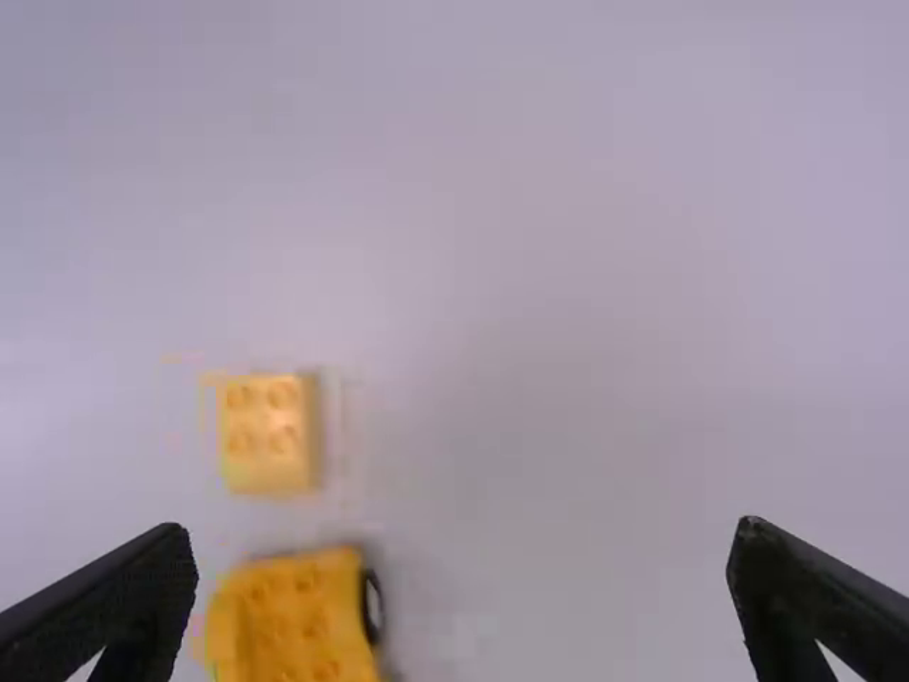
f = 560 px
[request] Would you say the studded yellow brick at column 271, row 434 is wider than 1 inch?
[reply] yes
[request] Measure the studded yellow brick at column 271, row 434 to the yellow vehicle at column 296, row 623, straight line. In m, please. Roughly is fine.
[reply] It comes to 0.06 metres.
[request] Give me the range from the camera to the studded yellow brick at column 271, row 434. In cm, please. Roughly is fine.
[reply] I'd estimate 18 centimetres.
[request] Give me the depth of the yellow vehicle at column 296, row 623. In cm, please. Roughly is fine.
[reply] I'd estimate 18 centimetres.
